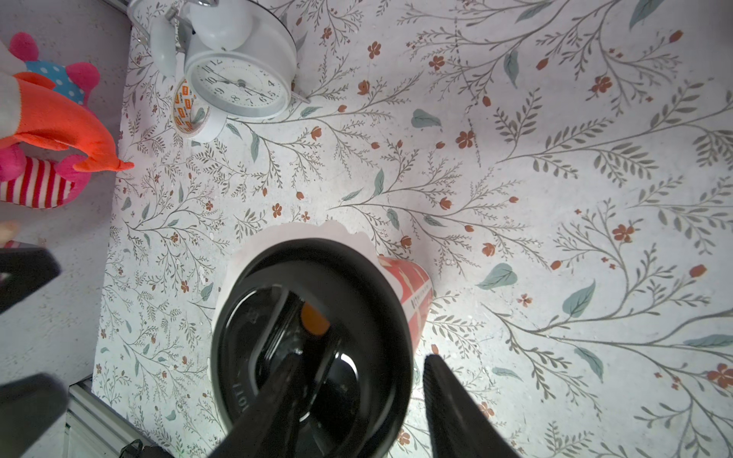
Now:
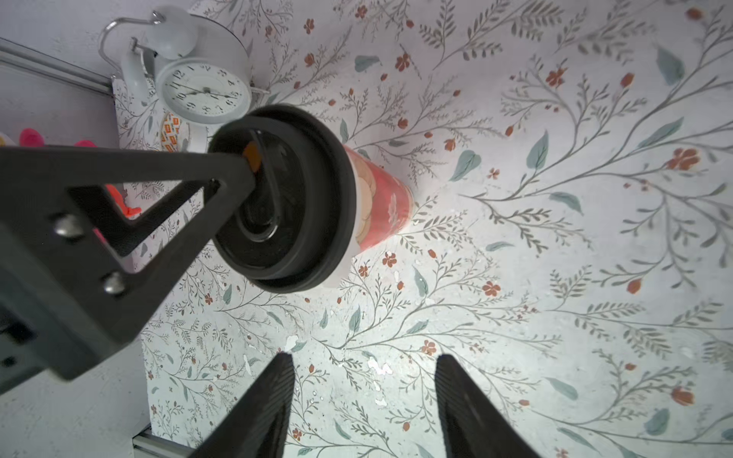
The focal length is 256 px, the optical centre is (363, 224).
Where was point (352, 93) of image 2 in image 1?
[401, 146]
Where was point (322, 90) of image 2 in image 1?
[368, 127]
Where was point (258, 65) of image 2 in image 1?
[305, 66]
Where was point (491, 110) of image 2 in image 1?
[544, 235]
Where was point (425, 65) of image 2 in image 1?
[489, 155]
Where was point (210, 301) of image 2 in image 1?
[185, 289]
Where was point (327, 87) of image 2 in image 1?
[374, 127]
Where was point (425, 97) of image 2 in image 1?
[477, 188]
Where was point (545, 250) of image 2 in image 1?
[552, 398]
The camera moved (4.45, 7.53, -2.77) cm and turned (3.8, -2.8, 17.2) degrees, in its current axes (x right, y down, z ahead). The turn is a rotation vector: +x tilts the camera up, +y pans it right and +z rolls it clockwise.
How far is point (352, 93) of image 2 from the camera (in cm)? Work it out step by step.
Match in image 1: (401, 146)
Lens distortion: small, but non-square pixels can throw off triangulation
Depth by eye ≈ 30.6 cm
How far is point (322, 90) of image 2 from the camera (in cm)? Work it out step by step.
Match in image 1: (368, 127)
Lens distortion: small, but non-square pixels can throw off triangulation
Depth by eye ≈ 32.5 cm
